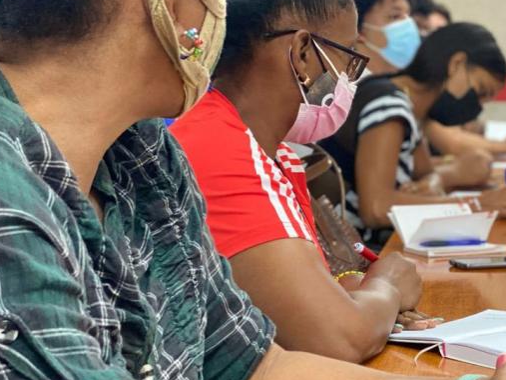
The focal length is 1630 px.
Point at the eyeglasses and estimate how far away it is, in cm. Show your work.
Position in the image: (352, 54)
Edges: (268, 32), (365, 67)
Size in the image = √((365 − 268)² + (67 − 32)²) = 103 px
True size ≈ 14.0 cm
Depth = focal length × true size ÷ size in the image = 1630 × 14.0 ÷ 103 = 221.6 cm
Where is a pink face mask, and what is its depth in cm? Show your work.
Position in the image: (326, 107)
Edges: (305, 143), (335, 68)
Size in the image = √((335 − 305)² + (143 − 68)²) = 81 px
True size ≈ 11.0 cm
Depth = focal length × true size ÷ size in the image = 1630 × 11.0 ÷ 81 = 221.4 cm
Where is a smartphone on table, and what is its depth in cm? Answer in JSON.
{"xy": [500, 262], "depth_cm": 252.4}
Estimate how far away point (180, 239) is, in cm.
174.3
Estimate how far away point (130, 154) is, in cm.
171.0
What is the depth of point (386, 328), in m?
2.06
